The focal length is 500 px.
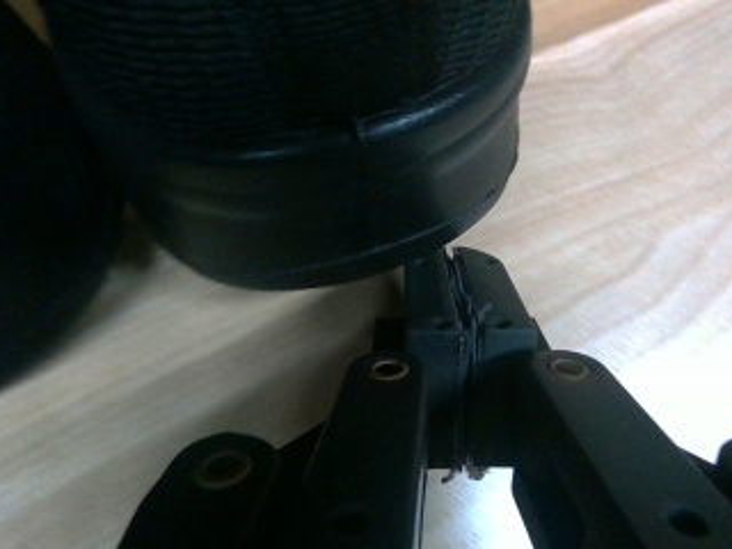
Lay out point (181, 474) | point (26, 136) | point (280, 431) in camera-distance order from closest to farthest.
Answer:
1. point (181, 474)
2. point (26, 136)
3. point (280, 431)

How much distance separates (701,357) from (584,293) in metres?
0.032

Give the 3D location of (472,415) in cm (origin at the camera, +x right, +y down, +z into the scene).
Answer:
(1.8, 2.3, 8.0)

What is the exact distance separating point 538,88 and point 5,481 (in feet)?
0.512

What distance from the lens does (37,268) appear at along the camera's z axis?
3.27 inches

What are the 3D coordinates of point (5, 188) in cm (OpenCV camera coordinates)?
(-5.4, -1.3, 7.8)

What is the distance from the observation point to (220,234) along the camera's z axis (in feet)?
0.275

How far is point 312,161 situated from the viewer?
0.072m

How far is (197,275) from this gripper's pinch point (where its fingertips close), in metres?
0.058

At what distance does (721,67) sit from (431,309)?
128 mm

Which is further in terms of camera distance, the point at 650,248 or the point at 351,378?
the point at 650,248

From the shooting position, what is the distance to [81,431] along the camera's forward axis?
0.355ft

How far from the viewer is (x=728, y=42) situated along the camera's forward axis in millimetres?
140

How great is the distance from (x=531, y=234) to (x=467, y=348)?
2.24 inches

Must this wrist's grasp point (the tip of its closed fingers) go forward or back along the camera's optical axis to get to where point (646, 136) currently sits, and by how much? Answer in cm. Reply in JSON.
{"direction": "forward", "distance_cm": 2.0}

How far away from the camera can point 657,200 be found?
0.414ft

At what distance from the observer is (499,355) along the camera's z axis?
0.255 feet

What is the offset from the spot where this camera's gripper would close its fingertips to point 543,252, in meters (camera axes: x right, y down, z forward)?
(0.026, -0.012, 0.011)

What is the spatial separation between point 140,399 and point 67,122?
0.189 feet

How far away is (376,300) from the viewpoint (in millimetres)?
115

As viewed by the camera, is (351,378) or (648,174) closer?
(351,378)

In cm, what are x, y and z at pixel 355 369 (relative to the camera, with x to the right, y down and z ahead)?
(-0.1, 1.4, 7.4)

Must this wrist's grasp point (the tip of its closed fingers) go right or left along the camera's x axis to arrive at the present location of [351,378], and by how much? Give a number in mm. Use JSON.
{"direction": "left", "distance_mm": 21}

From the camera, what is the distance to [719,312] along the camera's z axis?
0.388 feet

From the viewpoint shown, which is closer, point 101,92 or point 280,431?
point 101,92

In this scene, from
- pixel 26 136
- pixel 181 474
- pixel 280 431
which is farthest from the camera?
pixel 280 431

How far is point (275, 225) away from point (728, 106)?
13.6cm
